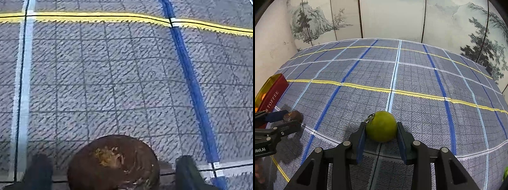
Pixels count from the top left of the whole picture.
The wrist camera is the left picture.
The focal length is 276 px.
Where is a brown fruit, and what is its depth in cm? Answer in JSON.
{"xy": [113, 172], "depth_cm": 10.6}
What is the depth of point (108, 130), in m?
0.14
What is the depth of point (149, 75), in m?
0.17
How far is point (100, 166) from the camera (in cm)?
10.9
